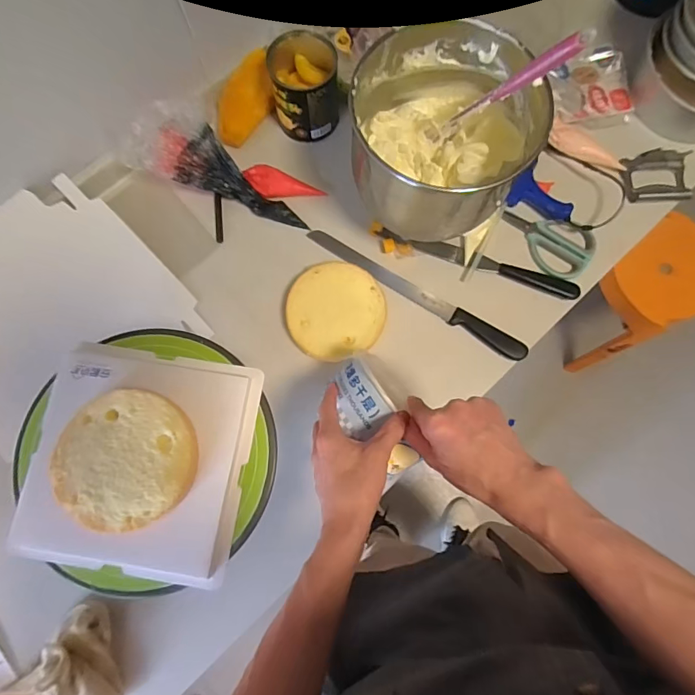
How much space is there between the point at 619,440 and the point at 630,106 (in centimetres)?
114.6

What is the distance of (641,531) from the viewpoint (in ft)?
4.929

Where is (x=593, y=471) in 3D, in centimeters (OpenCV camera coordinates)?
(83.6, 42.1, 152.8)

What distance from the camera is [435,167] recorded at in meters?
0.611

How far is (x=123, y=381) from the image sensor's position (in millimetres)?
498

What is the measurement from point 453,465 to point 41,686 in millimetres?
554

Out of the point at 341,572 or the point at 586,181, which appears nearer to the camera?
the point at 341,572

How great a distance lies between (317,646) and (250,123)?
72.6 centimetres

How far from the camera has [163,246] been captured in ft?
2.241

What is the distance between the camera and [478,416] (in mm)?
416

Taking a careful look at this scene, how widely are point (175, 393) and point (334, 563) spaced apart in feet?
0.866

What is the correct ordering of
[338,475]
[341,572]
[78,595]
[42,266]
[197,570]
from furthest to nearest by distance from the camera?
1. [42,266]
2. [78,595]
3. [197,570]
4. [338,475]
5. [341,572]

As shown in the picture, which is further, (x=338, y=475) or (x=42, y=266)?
(x=42, y=266)

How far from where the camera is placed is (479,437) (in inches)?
15.87

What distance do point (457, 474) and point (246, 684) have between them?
9.15 inches

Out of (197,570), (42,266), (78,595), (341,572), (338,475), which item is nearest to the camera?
(341,572)

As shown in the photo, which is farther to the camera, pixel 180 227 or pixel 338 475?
pixel 180 227

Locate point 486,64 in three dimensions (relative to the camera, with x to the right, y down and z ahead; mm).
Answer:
(174, -354, 563)

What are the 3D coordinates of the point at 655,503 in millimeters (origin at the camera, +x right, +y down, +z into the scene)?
(1027, 521, 1499)

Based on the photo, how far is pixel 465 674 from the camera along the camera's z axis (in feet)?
0.970

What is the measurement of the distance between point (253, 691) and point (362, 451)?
0.206m

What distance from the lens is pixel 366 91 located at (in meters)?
0.567

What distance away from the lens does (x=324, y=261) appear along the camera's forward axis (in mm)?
700
